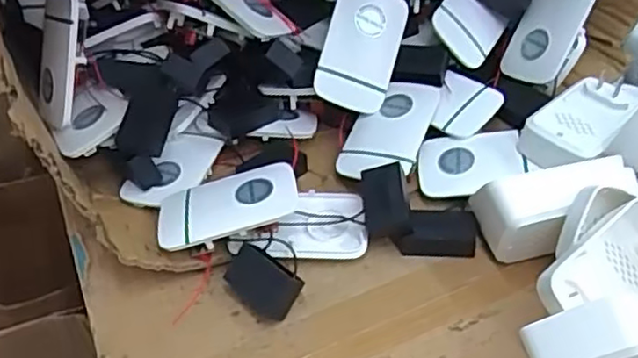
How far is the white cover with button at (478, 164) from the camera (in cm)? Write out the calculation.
Edge pixels: (416, 169), (523, 158)
Physical size ≈ 8.0 cm
Size in the image = √((523 − 416)² + (169 − 158)²) = 108 px
Focal length ≈ 660 px
Depth = focal length × physical size / size in the image = 660 × 8.0 / 108 = 48.9 cm
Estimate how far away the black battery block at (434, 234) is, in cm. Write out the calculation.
Edge pixels: (391, 237), (475, 239)
Physical size ≈ 5.8 cm
Size in the image = √((475 − 391)² + (239 − 237)²) = 84 px
Depth = focal length × physical size / size in the image = 660 × 5.8 / 84 = 45.6 cm
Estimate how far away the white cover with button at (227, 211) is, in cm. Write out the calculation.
Edge pixels: (156, 233), (297, 186)
Physical size ≈ 10.1 cm
Size in the image = √((297 − 156)² + (233 − 186)²) = 149 px
Depth = focal length × physical size / size in the image = 660 × 10.1 / 149 = 44.7 cm
